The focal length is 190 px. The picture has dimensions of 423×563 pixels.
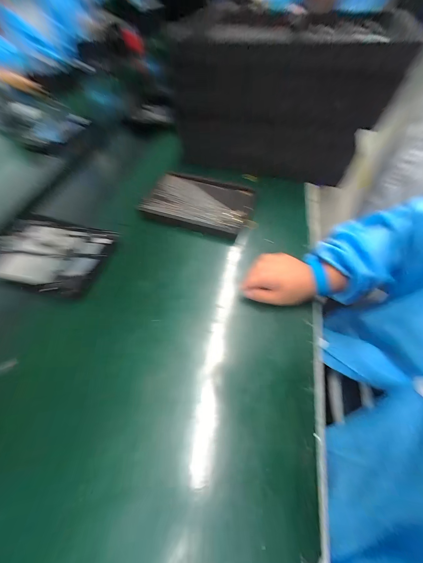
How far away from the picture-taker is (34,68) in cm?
102.4

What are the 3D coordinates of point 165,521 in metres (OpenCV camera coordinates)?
(-0.073, 0.383, 0.304)

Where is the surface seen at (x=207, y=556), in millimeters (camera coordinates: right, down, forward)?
(-5, 369, 255)

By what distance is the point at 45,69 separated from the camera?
3.304 ft

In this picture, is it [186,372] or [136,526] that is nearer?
[136,526]

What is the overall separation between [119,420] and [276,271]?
45.5 cm

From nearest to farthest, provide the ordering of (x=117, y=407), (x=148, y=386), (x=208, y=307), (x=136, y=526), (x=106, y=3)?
(x=136, y=526), (x=117, y=407), (x=148, y=386), (x=208, y=307), (x=106, y=3)

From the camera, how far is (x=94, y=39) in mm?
1205

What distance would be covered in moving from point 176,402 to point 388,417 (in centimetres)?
42.8

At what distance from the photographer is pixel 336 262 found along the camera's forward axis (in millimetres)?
281

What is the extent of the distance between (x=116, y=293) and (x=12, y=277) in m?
0.184

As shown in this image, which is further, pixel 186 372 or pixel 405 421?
pixel 186 372

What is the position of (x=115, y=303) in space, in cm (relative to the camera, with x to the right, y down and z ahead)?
(-24.1, 5.5, 47.8)

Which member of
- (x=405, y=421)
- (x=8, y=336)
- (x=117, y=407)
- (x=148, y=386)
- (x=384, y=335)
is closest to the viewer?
(x=405, y=421)

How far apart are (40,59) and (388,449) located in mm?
1841

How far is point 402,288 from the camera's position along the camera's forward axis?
8.99 inches

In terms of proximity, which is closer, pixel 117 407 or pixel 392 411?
pixel 392 411

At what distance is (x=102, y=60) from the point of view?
1232 mm

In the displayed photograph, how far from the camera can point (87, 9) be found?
119.3cm

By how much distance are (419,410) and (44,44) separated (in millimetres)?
1851

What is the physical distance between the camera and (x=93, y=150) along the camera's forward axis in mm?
868

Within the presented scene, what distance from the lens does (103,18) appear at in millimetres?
1175

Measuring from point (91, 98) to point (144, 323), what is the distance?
1.578 m
